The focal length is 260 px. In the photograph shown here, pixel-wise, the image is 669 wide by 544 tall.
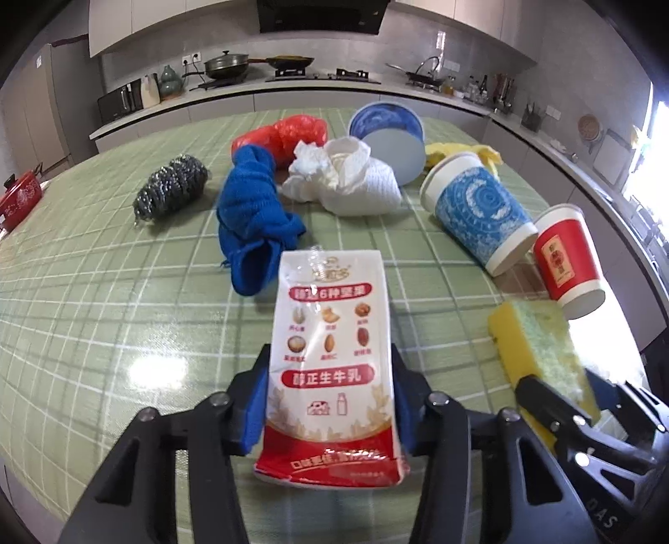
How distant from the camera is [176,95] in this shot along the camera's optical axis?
1.18 metres

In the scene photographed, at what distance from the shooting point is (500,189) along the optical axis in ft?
0.44

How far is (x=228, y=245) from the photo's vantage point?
14.5 centimetres

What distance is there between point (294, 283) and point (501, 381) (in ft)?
0.41

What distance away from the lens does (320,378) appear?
8.8 centimetres

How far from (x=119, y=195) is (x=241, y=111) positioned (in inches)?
53.11

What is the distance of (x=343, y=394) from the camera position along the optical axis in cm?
8.4

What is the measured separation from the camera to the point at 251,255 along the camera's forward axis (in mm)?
127

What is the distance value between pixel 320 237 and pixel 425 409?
0.13 metres

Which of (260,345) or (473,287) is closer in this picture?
(260,345)

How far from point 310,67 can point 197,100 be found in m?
0.85

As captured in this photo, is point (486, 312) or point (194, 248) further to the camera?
point (194, 248)

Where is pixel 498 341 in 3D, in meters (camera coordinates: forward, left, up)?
(0.122, -0.099, -0.032)

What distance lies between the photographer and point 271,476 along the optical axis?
2.68 inches

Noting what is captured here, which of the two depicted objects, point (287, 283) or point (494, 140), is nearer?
point (287, 283)

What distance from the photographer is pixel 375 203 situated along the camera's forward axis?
177 mm

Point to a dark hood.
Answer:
[319,15]

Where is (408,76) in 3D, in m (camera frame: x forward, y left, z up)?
(1.314, -0.591, 1.514)
